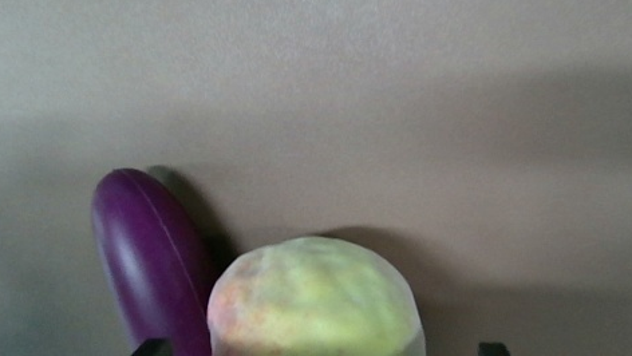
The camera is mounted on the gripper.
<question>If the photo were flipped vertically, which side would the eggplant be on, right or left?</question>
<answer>left</answer>
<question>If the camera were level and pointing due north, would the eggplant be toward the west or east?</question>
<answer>west</answer>
